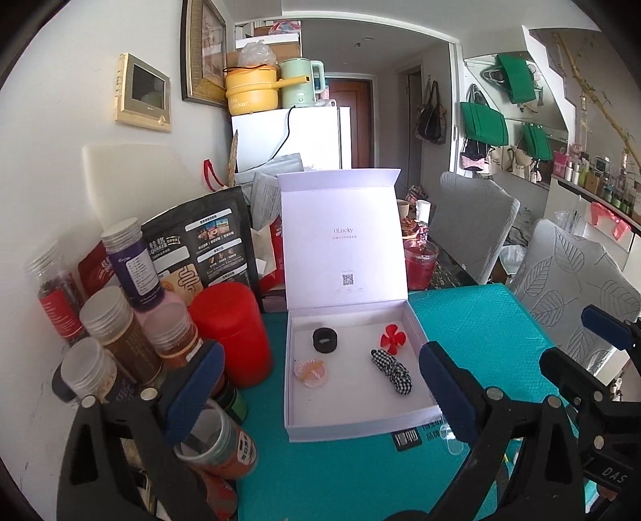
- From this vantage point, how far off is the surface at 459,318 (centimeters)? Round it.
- 44 centimeters.
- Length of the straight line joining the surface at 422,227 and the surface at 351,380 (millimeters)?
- 485 millimeters.
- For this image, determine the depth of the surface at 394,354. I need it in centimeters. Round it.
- 39 centimeters.
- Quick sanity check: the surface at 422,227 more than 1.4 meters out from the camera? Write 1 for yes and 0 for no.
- 0
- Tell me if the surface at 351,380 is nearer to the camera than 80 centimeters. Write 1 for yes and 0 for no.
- 1
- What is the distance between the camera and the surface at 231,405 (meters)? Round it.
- 0.28 meters.
